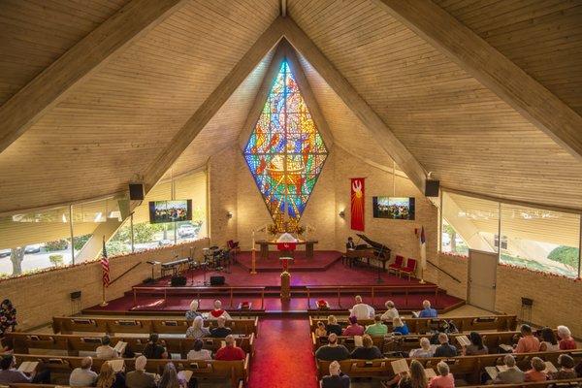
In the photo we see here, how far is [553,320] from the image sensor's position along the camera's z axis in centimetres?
1068

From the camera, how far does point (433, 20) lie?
24.7 feet

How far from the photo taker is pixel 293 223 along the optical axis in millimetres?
18172

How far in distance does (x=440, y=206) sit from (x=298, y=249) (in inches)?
277

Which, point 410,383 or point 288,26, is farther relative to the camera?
point 288,26

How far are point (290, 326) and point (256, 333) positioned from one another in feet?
6.63

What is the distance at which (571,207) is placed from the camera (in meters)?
10.1

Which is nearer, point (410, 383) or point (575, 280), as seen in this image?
point (410, 383)

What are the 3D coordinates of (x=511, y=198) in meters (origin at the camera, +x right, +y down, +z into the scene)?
(6.31, 0.12, 11.63)

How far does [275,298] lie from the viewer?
13.2 m

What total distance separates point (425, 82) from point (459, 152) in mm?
2518

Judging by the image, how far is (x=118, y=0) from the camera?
7199 mm

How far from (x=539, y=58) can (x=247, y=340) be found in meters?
7.23

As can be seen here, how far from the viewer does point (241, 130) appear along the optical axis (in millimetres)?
18109

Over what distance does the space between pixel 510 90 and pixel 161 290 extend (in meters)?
11.6

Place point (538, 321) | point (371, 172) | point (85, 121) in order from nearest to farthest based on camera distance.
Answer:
point (85, 121) → point (538, 321) → point (371, 172)

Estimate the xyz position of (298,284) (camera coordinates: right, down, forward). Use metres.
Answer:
(0.25, 3.12, 14.01)

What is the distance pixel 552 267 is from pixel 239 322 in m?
9.60

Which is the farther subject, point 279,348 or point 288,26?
point 288,26

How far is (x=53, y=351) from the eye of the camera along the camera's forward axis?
30.9 feet

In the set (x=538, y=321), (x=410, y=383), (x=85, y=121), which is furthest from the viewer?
(x=538, y=321)

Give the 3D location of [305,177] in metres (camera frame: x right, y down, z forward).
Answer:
(0.64, -0.73, 18.52)

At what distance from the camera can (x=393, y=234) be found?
52.7 ft
